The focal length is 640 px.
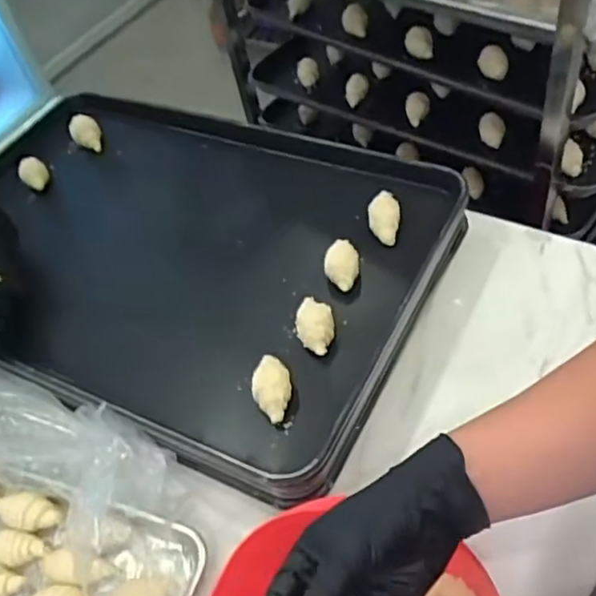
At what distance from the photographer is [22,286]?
71.4 centimetres

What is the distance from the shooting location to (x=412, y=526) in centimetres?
37.6

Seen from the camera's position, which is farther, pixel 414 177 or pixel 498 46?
pixel 498 46

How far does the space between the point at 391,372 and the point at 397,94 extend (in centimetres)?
56.8

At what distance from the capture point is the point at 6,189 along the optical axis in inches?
33.62

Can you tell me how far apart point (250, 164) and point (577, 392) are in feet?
1.798

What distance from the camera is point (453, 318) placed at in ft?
2.141

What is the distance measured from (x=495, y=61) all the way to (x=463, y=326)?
0.386 metres

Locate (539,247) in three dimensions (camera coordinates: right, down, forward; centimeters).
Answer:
(27.2, -5.7, 71.5)

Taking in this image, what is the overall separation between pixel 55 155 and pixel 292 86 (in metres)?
0.409

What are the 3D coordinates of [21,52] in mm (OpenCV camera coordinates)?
(-953, -846, 2277)

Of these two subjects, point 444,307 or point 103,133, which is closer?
point 444,307

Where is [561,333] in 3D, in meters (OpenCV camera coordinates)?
(0.275, 0.037, 0.658)

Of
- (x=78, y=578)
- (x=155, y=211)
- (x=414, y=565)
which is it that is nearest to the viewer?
(x=414, y=565)

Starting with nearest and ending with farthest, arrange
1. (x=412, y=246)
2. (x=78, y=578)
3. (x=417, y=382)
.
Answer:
(x=78, y=578), (x=417, y=382), (x=412, y=246)

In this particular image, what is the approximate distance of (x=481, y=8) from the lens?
0.712 metres

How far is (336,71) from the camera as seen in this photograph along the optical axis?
1.061m

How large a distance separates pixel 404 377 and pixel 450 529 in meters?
0.223

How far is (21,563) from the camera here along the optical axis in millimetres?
570

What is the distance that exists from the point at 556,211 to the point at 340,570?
2.233 feet

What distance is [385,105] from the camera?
1.010 m

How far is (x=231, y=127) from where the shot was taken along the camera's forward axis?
846 millimetres

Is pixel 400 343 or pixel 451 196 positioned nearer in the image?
pixel 400 343
